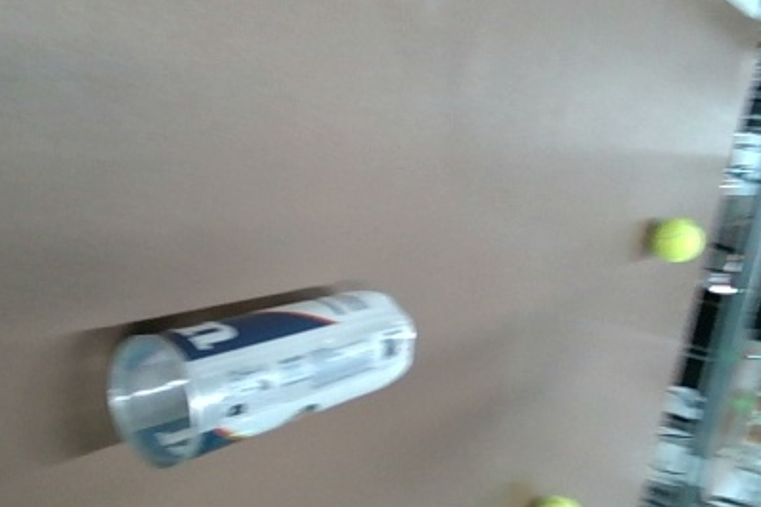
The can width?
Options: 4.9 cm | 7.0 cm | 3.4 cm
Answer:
7.0 cm
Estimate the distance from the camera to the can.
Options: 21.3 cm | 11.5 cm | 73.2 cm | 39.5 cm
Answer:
39.5 cm
